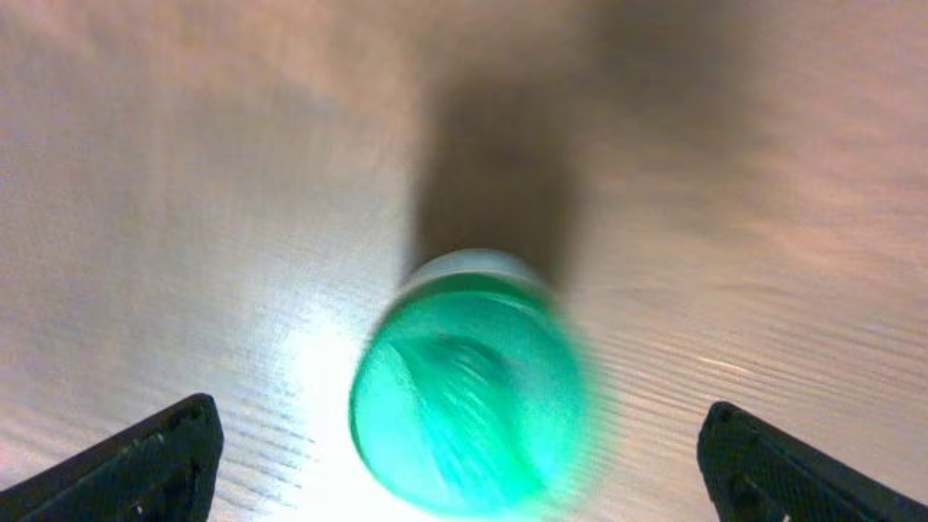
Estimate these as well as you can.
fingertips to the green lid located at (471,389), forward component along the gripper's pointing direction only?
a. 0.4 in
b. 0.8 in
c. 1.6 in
b
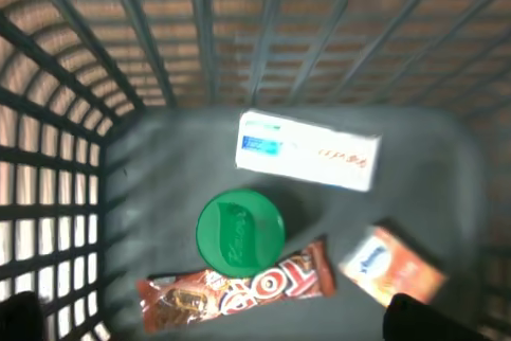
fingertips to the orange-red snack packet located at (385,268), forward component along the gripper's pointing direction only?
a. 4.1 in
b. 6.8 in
b
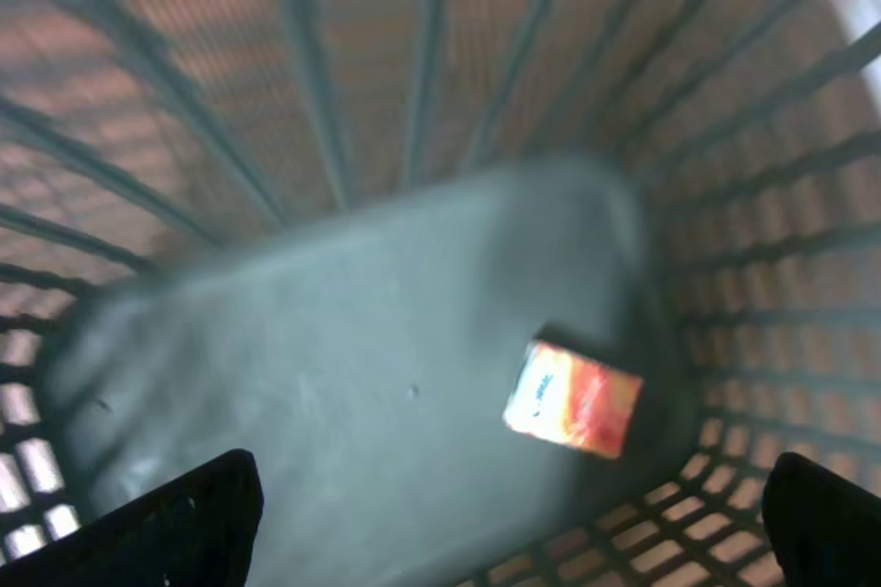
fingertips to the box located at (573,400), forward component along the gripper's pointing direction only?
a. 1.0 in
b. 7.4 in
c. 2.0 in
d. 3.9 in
b
